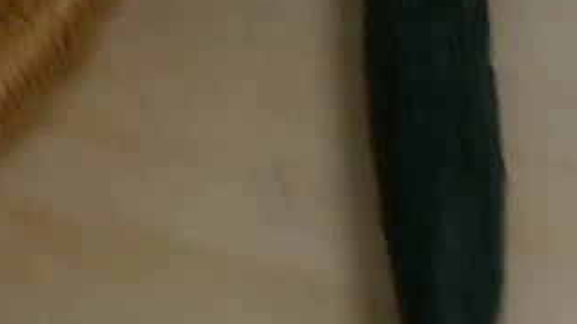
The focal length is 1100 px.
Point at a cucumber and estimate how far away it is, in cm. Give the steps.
Pixel: (435, 193)
Endpoints: (382, 215), (505, 206)
Size in pixels = sqrt((505 - 382)^2 + (215 - 206)^2) = 123 px
Actual size: about 3.2 cm
Distance from the camera = focal length * actual size / size in pixels = 1100 * 3.2 / 123 = 28.6 cm
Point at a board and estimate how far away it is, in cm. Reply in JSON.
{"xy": [206, 212], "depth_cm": 33.9}
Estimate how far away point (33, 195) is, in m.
0.350
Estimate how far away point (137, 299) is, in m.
0.337
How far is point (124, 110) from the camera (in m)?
0.350
